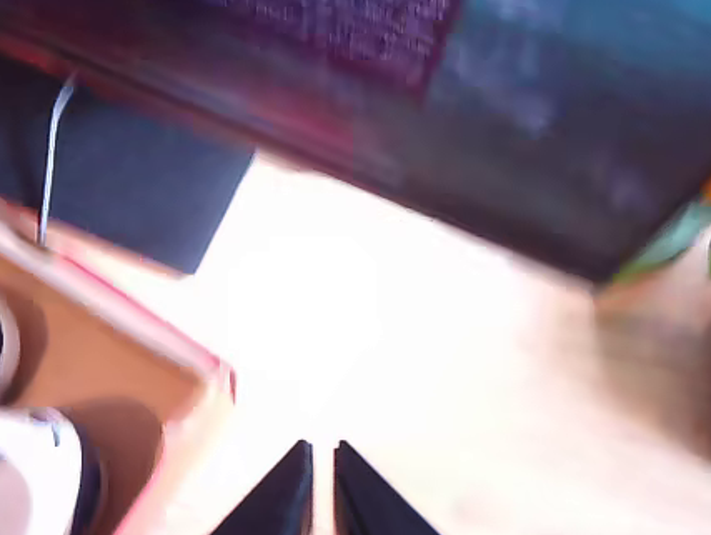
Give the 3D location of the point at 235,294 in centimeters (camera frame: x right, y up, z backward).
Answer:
(-6.8, -1.5, -42.7)

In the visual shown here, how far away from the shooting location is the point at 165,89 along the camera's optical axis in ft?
1.069

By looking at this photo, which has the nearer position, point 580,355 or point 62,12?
point 62,12

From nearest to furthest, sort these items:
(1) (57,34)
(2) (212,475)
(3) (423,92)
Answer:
(3) (423,92), (1) (57,34), (2) (212,475)

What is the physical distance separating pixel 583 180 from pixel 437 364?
170 millimetres

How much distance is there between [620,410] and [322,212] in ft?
0.669

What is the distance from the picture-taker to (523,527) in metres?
0.401

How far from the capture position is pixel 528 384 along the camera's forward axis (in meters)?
0.432

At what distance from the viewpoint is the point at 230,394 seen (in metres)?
0.306

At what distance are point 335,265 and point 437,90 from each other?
0.184 m

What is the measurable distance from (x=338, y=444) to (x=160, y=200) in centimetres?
17.2

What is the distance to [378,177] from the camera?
328mm

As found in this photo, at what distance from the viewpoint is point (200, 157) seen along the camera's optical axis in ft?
1.470

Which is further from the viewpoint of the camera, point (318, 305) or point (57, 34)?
point (318, 305)

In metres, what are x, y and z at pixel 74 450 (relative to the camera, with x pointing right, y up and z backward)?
(-0.118, -0.077, -0.309)

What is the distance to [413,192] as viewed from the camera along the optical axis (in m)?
0.328

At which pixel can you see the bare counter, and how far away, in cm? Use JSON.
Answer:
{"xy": [485, 399], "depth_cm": 42.5}

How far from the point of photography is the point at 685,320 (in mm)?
460
